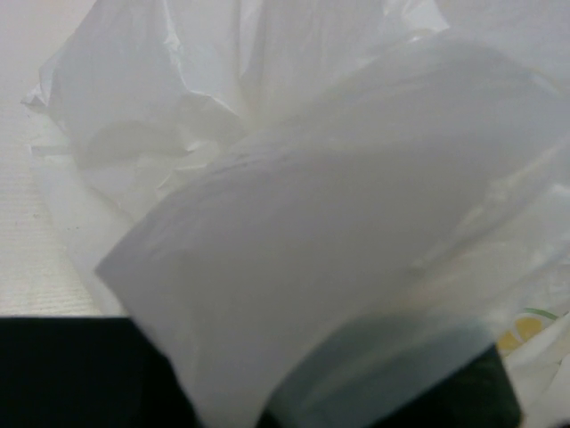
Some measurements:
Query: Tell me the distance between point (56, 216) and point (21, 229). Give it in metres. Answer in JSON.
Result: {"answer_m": 0.019}
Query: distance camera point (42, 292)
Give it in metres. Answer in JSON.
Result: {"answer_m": 0.197}
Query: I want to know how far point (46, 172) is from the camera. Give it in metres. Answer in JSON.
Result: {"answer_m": 0.219}
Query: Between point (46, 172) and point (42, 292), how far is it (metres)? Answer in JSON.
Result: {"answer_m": 0.076}
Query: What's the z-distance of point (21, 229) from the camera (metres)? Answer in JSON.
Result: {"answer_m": 0.204}
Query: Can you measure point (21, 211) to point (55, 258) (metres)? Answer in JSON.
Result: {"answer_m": 0.035}
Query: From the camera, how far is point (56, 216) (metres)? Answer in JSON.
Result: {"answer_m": 0.211}
